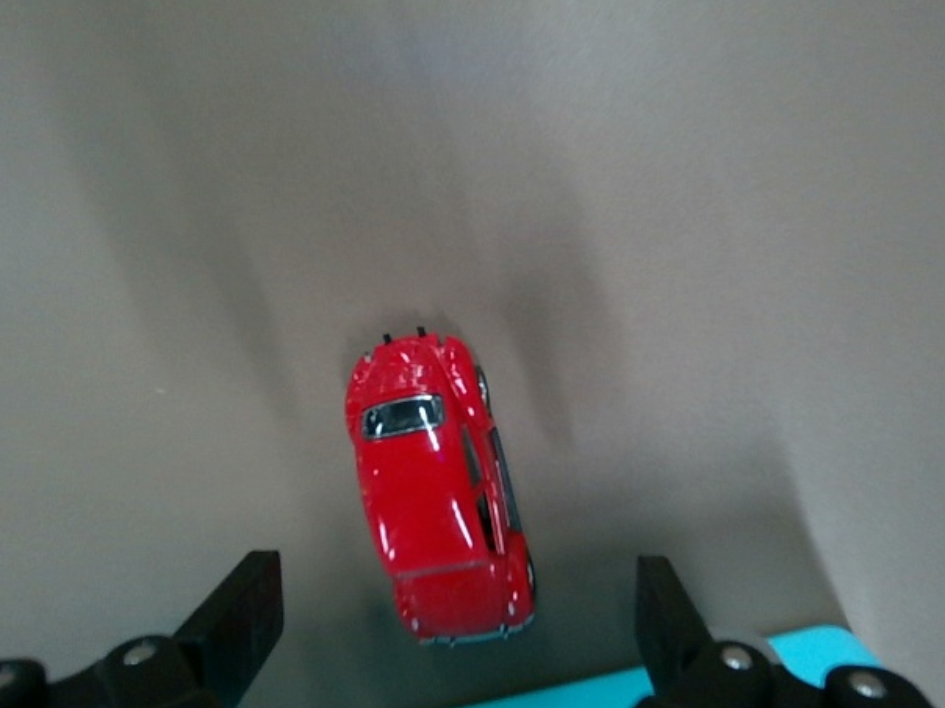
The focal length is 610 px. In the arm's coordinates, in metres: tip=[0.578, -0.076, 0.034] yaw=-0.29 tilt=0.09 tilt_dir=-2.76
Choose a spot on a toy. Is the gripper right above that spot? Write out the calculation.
Toy: pixel (438, 486)
Going straight down, the gripper lands at: (470, 542)
Error right in the image ≈ -0.009 m
Error up in the image ≈ 0.017 m
Image right, in the arm's axes = (cos(yaw), sin(yaw)) = (cos(-0.29), sin(-0.29)) = (0.958, -0.286)
Image up, in the arm's axes = (-sin(yaw), cos(yaw)) = (0.286, 0.958)
Move = error right × image right + error up × image up = -0.009 × (0.958, -0.286) + 0.017 × (0.286, 0.958) = (-0.004, 0.019) m
Target = tip + move = (0.578, -0.076) + (-0.004, 0.019) = (0.574, -0.057) m
Distance to move = √((-0.004)² + 0.019²) = 0.019 m
Lined up (within 0.02 m)? 0.019 < 0.02, so yes
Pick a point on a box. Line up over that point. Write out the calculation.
Box: pixel (820, 649)
Going straight down, the gripper lands at: (470, 542)
Error right in the image ≈ 0.110 m
Error up in the image ≈ -0.042 m
Image right, in the arm's axes = (cos(yaw), sin(yaw)) = (cos(-0.29), sin(-0.29)) = (0.958, -0.286)
Image up, in the arm's axes = (-sin(yaw), cos(yaw)) = (0.286, 0.958)
Move = error right × image right + error up × image up = 0.110 × (0.958, -0.286) + (-0.042) × (0.286, 0.958) = (0.093, -0.072) m
Target = tip + move = (0.578, -0.076) + (0.093, -0.072) = (0.671, -0.148) m
Distance to move = √(0.093² + (-0.072)²) = 0.118 m
Lined up to begin with (within 0.02 m)? 0.118 ≥ 0.02, so no
